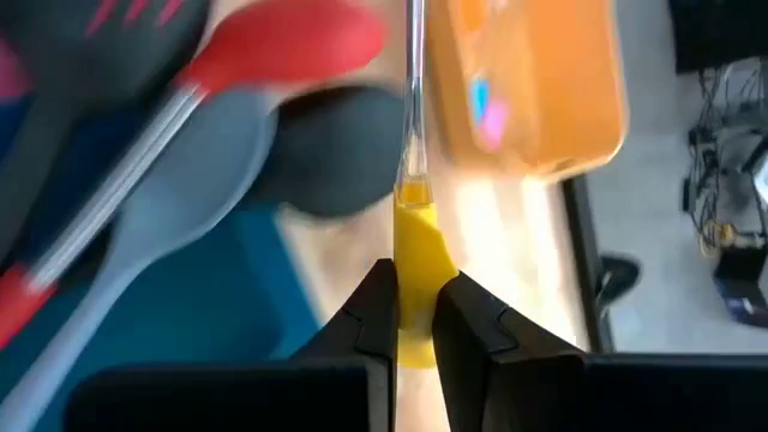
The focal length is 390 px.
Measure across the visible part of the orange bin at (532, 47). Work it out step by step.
Actual span ≈ 15.8 cm
Edge pixels: (432, 90), (623, 90)
Span in the image = 623 − 432 = 191 px
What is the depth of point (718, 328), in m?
2.48
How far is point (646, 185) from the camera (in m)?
2.07
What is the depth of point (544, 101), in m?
0.37
